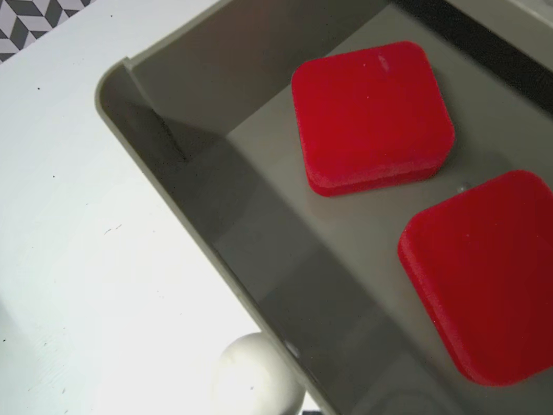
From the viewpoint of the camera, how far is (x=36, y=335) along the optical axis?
28.8 cm

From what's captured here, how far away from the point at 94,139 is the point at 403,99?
322 mm

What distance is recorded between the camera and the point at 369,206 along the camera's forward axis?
166 mm

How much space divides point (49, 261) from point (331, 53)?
29.2cm

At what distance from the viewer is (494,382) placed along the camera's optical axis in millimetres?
117

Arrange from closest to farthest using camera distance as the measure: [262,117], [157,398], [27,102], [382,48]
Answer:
[382,48] → [262,117] → [157,398] → [27,102]

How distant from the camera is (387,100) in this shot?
6.03 inches

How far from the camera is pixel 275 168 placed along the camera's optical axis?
0.17 meters

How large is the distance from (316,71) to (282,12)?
0.03m

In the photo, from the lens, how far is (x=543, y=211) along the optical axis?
5.40 inches

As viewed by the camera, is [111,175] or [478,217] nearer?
[478,217]

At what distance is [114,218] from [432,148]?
0.923 feet

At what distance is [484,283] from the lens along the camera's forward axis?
12.9 centimetres

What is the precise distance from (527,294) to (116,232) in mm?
307

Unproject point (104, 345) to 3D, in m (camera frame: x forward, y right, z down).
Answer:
(0.281, -0.140, 0.106)

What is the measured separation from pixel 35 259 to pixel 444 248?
0.34 meters

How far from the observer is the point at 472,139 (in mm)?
171

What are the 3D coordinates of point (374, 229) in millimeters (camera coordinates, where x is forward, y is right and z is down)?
(163, 46, 10)

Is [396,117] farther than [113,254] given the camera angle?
No

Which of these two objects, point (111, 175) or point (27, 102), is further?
point (27, 102)

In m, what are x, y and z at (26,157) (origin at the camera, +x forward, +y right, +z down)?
(0.361, -0.255, -0.046)

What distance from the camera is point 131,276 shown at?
30.3 cm

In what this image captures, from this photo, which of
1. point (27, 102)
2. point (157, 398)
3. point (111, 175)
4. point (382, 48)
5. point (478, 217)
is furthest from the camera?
point (27, 102)
